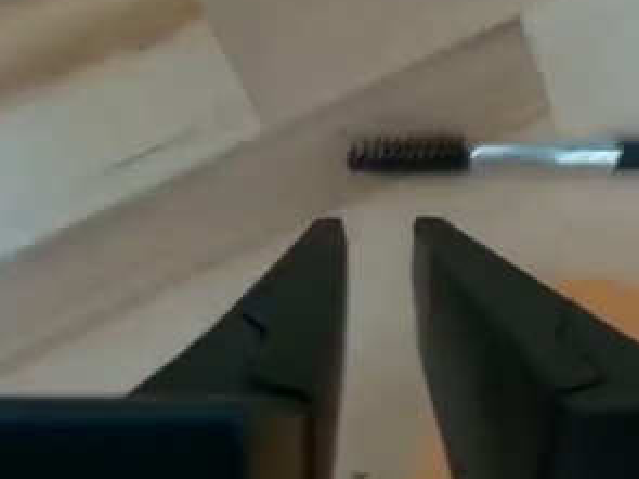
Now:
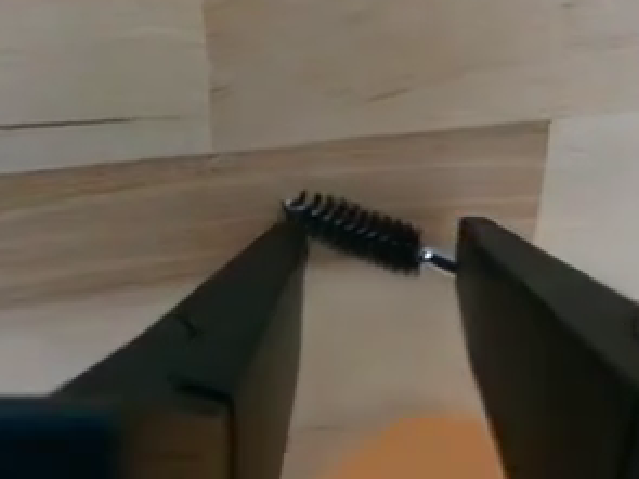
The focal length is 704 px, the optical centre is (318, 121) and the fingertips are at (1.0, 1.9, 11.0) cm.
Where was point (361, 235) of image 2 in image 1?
[411, 157]
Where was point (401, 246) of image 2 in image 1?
[449, 155]
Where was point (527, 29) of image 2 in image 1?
out of view
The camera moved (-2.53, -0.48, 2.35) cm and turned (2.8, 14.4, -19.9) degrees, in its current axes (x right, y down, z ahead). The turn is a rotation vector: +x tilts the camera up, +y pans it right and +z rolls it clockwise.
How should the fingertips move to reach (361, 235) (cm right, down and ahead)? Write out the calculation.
Match in image 1: (411, 157)
Lens distortion: small
Corrected for the turn = (411, 157) rotated by (-2.8, -14.4, 19.9) degrees = (213, 190)
Disparity in x = 213 − 361 = -148 px
Pixels from centre = 213 − 318 = -105 px
Depth = (focal length × move right − pixels from centre × move ahead) ÷ disparity = (704 × (-2.53) − (-105) × 2.35) ÷ (-148) = (-1781.12 − (-246.75)) ÷ (-148) = -1534.37 ÷ (-148) = 10.4 cm
Right of the camera = (x − centre x) × depth ÷ focal length = (361 − 318) × 10.4 ÷ 704 = 0.6 cm
Down from the camera = (y − centre y) × depth ÷ focal length = (235 − 121) × 10.4 ÷ 704 = 1.7 cm
Offset = (right, down, depth) − fingertips = (0.6, 1.7, 10.4) − (1.0, 1.9, 11.0) = (-0.4, -0.2, -0.6) cm
Between the fingers? yes
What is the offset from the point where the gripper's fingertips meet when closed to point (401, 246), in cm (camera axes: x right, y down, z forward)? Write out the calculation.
Match in image 1: (449, 155)
Lens distortion: small
Corrected for the turn = (449, 155) rotated by (-2.8, -14.4, 19.9) degrees = (249, 200)
Disparity in x = 249 − 401 = -152 px
Pixels from centre = 249 − 318 = -69 px
Depth = (focal length × move right − pixels from centre × move ahead) ÷ disparity = (704 × (-2.53) − (-69) × 2.35) ÷ (-152) = (-1781.12 − (-162.15)) ÷ (-152) = -1618.97 ÷ (-152) = 10.7 cm
Right of the camera = (x − centre x) × depth ÷ focal length = (401 − 318) × 10.7 ÷ 704 = 1.3 cm
Down from the camera = (y − centre y) × depth ÷ focal length = (246 − 121) × 10.7 ÷ 704 = 1.9 cm
Offset = (right, down, depth) − fingertips = (1.3, 1.9, 10.7) − (1.0, 1.9, 11.0) = (0.3, 0.0, -0.3) cm
Between the fingers? yes
